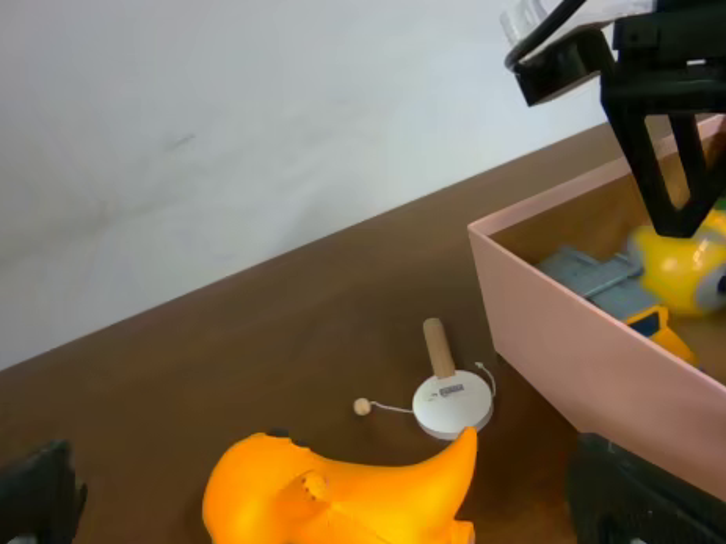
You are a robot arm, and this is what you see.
**Question:** Given the location of the orange toy located at <292, 500>, what camera-frame translation (left/right, up/down, forward/back) would bring the box located at <722, 420> to it?
**Answer:** Left: 154 mm / down: 53 mm / forward: 61 mm.

**Question:** Determine whether the yellow toy located at <690, 265> is down or up from the orange toy located at <292, 500> in the image.
**Answer:** Up.

**Question:** I need the yellow toy located at <690, 265> lined up with the gripper without moving the gripper. Should I move it left or right, as it appears in the image?
**Answer:** Left.

**Question:** Which is true of the yellow toy located at <690, 265> compared with the box located at <722, 420>: it is farther from the camera, or it is closer to the camera?
**Answer:** Farther.

